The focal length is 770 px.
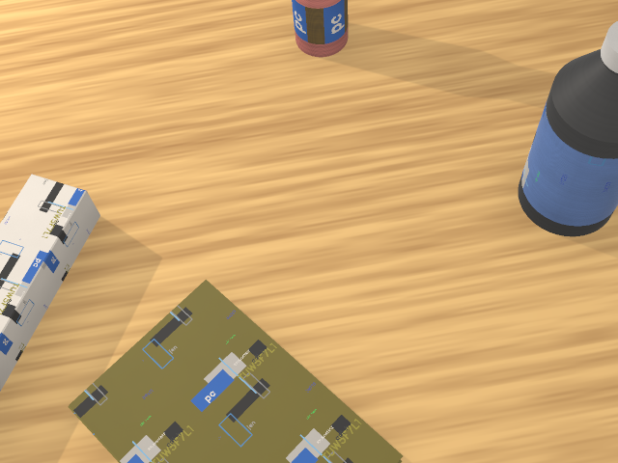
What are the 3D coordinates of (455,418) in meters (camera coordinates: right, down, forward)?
(0.091, 0.116, 0.479)

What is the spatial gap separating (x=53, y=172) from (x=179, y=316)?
0.553ft

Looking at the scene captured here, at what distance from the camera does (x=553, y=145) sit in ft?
1.547

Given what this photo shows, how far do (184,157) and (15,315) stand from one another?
0.171 m

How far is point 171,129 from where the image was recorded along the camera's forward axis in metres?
0.600

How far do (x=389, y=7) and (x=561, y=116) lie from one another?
247 mm

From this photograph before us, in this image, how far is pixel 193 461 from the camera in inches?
18.10

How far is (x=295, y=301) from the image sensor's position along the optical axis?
0.523m

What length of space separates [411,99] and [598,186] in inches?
6.86

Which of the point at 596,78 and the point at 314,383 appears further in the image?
the point at 314,383

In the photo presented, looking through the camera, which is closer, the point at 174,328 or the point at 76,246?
the point at 174,328

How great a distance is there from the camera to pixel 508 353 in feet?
1.631

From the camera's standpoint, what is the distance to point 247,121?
1.968 ft

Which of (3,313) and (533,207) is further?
(533,207)

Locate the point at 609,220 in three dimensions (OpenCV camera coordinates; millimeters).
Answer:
(210, -8, 540)

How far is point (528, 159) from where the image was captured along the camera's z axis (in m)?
0.521

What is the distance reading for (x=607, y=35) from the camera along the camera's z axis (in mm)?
416
